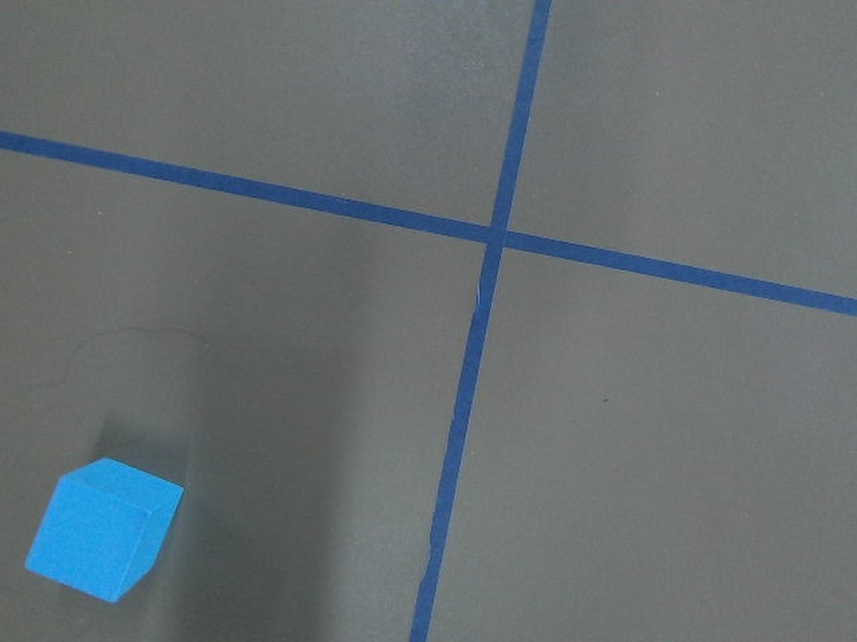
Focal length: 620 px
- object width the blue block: 64 millimetres
